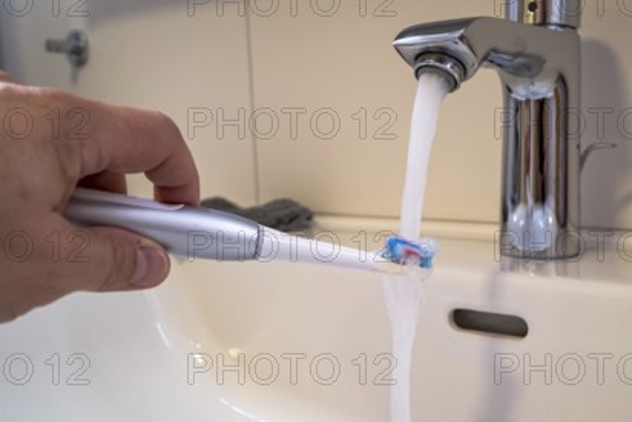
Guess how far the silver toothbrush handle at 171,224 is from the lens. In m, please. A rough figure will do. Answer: The depth is 0.52 m.
